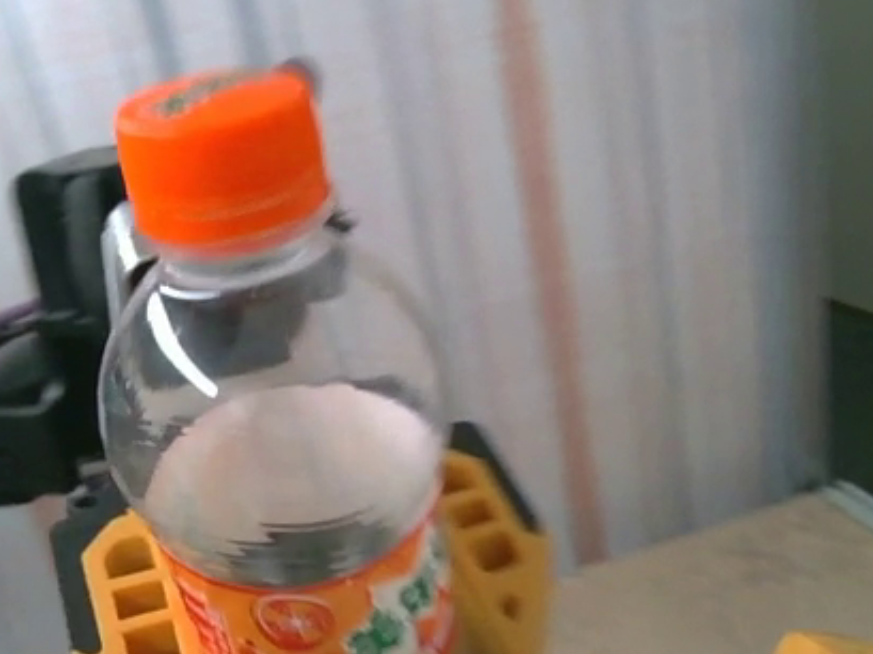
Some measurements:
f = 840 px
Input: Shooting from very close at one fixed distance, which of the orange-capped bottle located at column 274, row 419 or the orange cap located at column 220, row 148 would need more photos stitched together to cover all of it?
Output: the orange-capped bottle
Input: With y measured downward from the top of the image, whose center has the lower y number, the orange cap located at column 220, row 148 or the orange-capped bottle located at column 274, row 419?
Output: the orange cap
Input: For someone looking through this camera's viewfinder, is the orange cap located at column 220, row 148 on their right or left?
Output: left
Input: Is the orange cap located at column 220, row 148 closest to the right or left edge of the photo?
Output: left
